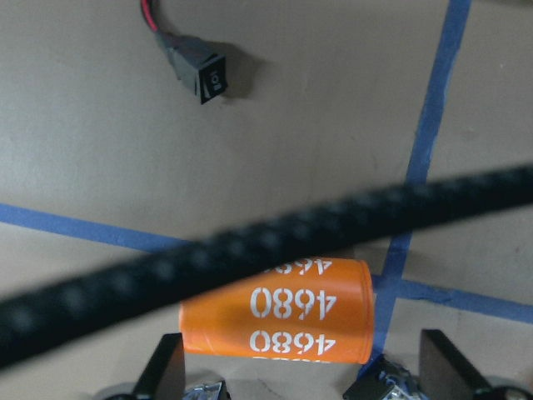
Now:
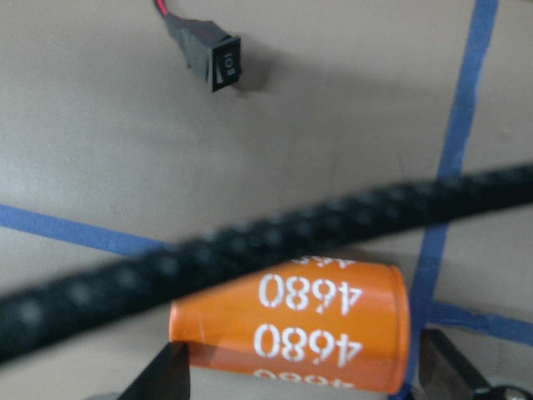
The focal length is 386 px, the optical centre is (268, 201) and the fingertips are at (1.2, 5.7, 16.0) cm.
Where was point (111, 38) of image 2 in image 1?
[105, 52]
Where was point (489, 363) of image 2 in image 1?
[449, 330]
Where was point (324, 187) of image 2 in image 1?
[307, 186]
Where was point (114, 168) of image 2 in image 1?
[116, 172]
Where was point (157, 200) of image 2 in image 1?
[158, 200]
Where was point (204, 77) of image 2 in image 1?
[193, 90]
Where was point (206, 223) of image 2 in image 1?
[202, 220]
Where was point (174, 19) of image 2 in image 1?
[163, 37]
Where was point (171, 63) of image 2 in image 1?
[163, 75]
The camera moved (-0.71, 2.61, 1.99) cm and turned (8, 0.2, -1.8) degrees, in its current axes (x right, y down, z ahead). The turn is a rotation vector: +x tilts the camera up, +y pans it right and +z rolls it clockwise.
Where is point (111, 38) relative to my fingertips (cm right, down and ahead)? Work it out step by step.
Match in image 1: (105, 52)
Lens distortion: small
Corrected for the turn = (105, 52) rotated by (-8, -0.2, 1.8) degrees = (114, 106)
Shift in y = 106 - 38 = 68 px
Pixels from centre = 106 - 201 = -95 px
Depth = (focal length * move down - pixels from centre * move ahead) / shift = (386 * 2.61 - (-95) * 1.99) / 68 = (1007.46 - (-189.05)) / 68 = 1196.51 / 68 = 17.6 cm
Right of the camera = (x - centre x) * depth / focal length = (111 - 268) * 17.6 / 386 = -7.2 cm
Down from the camera = (y - centre y) * depth / focal length = (38 - 201) * 17.6 / 386 = -7.4 cm
Offset = (right, down, depth) - fingertips = (-7.2, -7.4, 17.6) - (1.2, 5.7, 16.0) = (-8.4, -13.1, 1.6) cm
Is that point where the fingertips would close? no
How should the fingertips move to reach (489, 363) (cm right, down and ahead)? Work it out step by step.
Match in image 1: (449, 330)
Lens distortion: small
Corrected for the turn = (449, 330) rotated by (-8, -0.2, 1.8) degrees = (453, 399)
Shift in x = 453 - 489 = -36 px
Pixels from centre = 453 - 268 = 185 px
Depth = (focal length * move right - pixels from centre * move ahead) / shift = (386 * (-0.71) - 185 * 1.99) / (-36) = (-274.06 - 368.15) / (-36) = -642.21 / (-36) = 17.8 cm
Right of the camera = (x - centre x) * depth / focal length = (489 - 268) * 17.8 / 386 = 10.2 cm
Down from the camera = (y - centre y) * depth / focal length = (363 - 201) * 17.8 / 386 = 7.5 cm
Offset = (right, down, depth) - fingertips = (10.2, 7.5, 17.8) - (1.2, 5.7, 16.0) = (9.0, 1.8, 1.8) cm
Is that point where the fingertips would close? no
